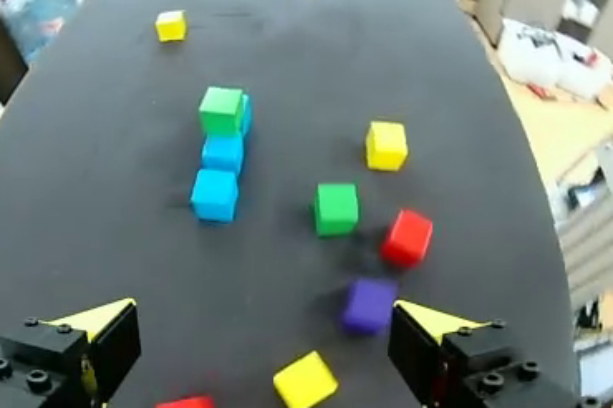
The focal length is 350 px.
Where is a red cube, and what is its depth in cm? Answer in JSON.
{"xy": [406, 244], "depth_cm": 24.3}
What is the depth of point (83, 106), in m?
0.375
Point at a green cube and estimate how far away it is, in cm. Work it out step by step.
Location: (337, 199)
Opposite edges: (337, 184), (337, 234)
Size in the image = 234 − 184 = 50 px
Actual size ≈ 3.9 cm
Depth = focal length × actual size ÷ size in the image = 350 × 3.9 ÷ 50 = 27.3 cm
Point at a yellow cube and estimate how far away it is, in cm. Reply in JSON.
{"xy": [304, 382], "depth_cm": 19.4}
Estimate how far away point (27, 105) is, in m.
0.386
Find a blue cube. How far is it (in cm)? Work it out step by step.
Location: (216, 191)
Opposite edges: (211, 221), (218, 170)
Size in the image = √((218 − 211)² + (221 − 170)²) = 51 px
Actual size ≈ 4.2 cm
Depth = focal length × actual size ÷ size in the image = 350 × 4.2 ÷ 51 = 28.8 cm
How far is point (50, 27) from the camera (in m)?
1.677
